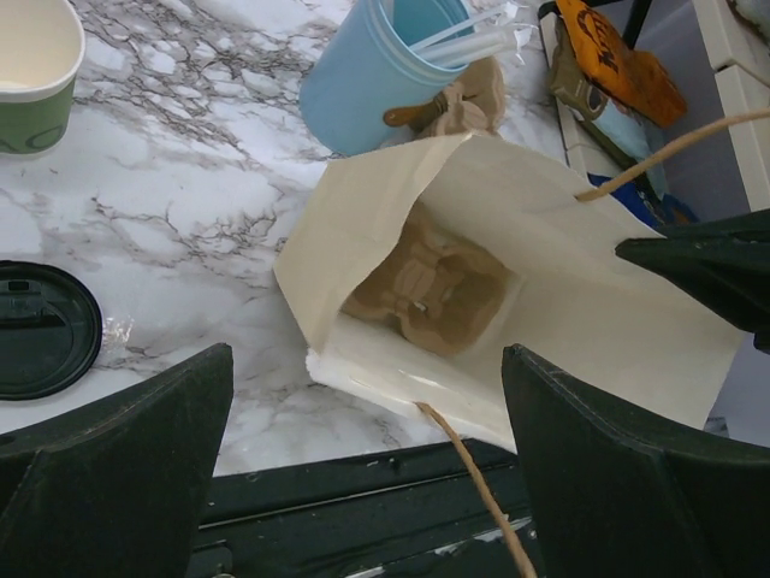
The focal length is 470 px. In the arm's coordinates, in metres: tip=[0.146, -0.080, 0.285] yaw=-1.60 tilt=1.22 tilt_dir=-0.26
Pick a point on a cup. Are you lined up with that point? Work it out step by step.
Cup: at (41, 30)
Going straight down, the gripper lands at: (199, 400)
Gap right in the image ≈ -0.137 m
Gap up in the image ≈ 0.226 m
Image right, in the arm's axes = (cos(yaw), sin(yaw)) = (cos(-1.60), sin(-1.60)) = (-0.029, -1.000)
Image up, in the arm's axes = (-sin(yaw), cos(yaw)) = (1.000, -0.029)
Move = gap right * image right + gap up * image up = -0.137 * (-0.029, -1.000) + 0.226 * (1.000, -0.029) = (0.230, 0.130) m
New position = tip + move = (0.146, -0.080) + (0.230, 0.130) = (0.376, 0.050) m
Distance to move = sqrt(0.230^2 + 0.130^2) = 0.264 m
Lined up (within 0.02 m)? 0.264 >= 0.02, so no
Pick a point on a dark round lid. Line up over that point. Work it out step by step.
Dark round lid: at (49, 313)
Going straight down, the gripper lands at: (199, 400)
Gap right in the image ≈ -0.108 m
Gap up in the image ≈ 0.055 m
Image right, in the arm's axes = (cos(yaw), sin(yaw)) = (cos(-1.60), sin(-1.60)) = (-0.029, -1.000)
Image up, in the arm's axes = (-sin(yaw), cos(yaw)) = (1.000, -0.029)
Move = gap right * image right + gap up * image up = -0.108 * (-0.029, -1.000) + 0.055 * (1.000, -0.029) = (0.058, 0.106) m
New position = tip + move = (0.146, -0.080) + (0.058, 0.106) = (0.204, 0.026) m
Distance to move = sqrt(0.058^2 + 0.106^2) = 0.121 m
Lined up before moving (within 0.02 m)? 0.121 >= 0.02, so no
